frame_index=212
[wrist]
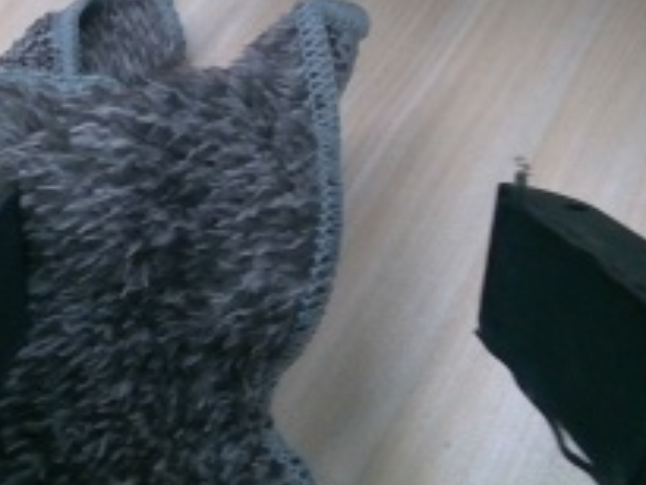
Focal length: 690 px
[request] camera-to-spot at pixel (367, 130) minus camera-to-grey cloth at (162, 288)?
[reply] 73 millimeters
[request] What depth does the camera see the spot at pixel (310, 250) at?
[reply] 96 millimeters
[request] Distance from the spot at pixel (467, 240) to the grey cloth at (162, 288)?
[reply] 83 millimeters
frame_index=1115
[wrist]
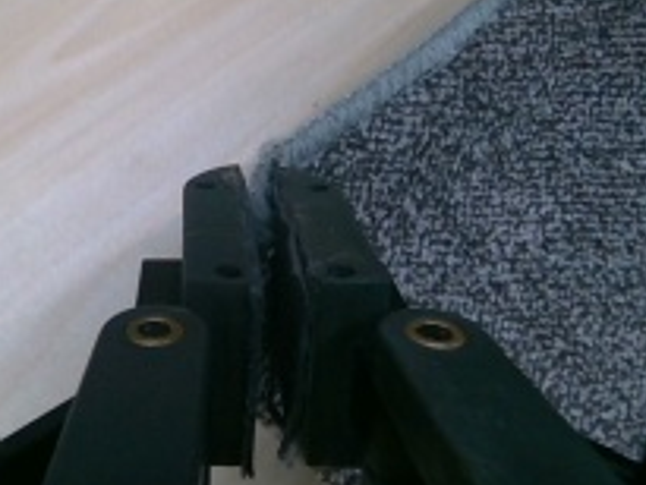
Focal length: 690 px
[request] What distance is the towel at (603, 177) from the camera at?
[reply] 132 millimeters
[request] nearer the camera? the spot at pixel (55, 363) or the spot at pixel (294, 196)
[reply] The spot at pixel (294, 196)
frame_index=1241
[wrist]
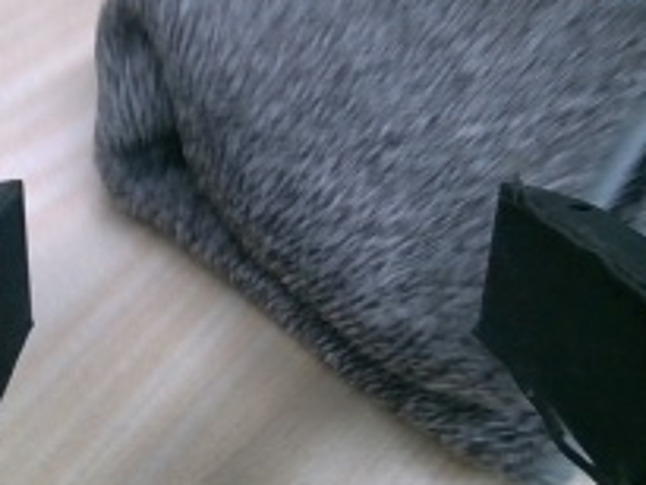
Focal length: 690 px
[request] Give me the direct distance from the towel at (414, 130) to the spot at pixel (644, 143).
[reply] 58 millimeters
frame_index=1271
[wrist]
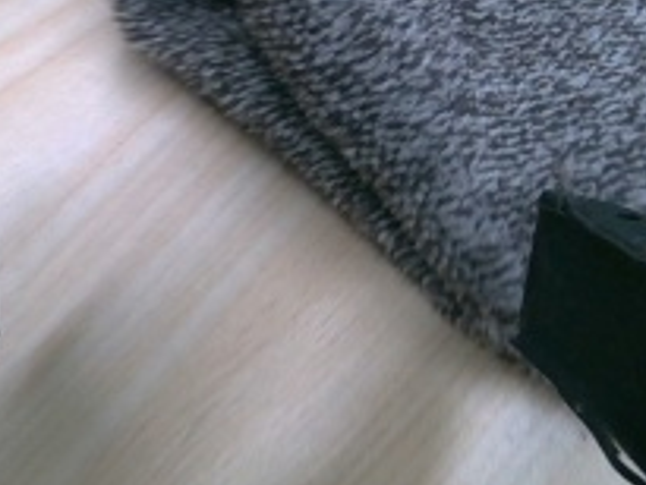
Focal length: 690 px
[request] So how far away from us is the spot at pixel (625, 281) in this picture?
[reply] 82 millimeters
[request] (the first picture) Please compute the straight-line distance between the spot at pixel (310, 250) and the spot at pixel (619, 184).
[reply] 101 millimeters
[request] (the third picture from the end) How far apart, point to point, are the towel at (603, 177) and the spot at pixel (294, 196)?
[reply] 65 millimeters
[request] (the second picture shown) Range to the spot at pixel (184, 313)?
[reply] 75 millimeters
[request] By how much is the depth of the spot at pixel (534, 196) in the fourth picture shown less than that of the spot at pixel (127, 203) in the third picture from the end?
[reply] 64 millimeters
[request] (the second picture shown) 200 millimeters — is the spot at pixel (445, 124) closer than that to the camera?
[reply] Yes
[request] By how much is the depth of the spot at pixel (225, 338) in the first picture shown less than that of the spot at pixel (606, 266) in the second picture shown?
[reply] 35 millimeters
